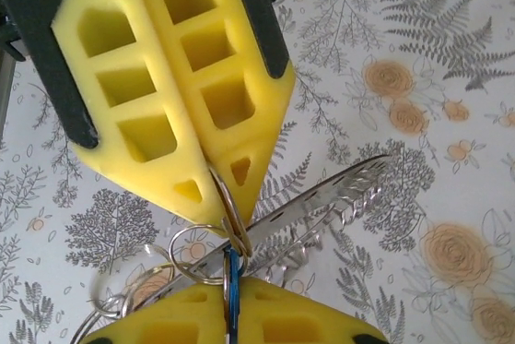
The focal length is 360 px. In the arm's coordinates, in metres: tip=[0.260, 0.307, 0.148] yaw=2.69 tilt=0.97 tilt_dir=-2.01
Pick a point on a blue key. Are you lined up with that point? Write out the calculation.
Blue key: at (234, 274)
Going straight down, the gripper lands at: (233, 337)
Offset right in the image ≈ 0.000 m
Offset up in the image ≈ 0.004 m
Image right, in the arm's axes = (cos(yaw), sin(yaw)) = (cos(2.69), sin(2.69)) = (-0.900, 0.436)
Image up, in the arm's axes = (-sin(yaw), cos(yaw)) = (-0.436, -0.900)
Move = offset right * image right + offset up * image up = 0.000 * (-0.900, 0.436) + 0.004 * (-0.436, -0.900) = (-0.002, -0.004) m
Target = tip + move = (0.260, 0.307) + (-0.002, -0.004) = (0.258, 0.303) m
Distance to move = sqrt((-0.002)^2 + (-0.004)^2) = 0.004 m
Lined up (within 0.02 m)? 0.004 < 0.02, so yes
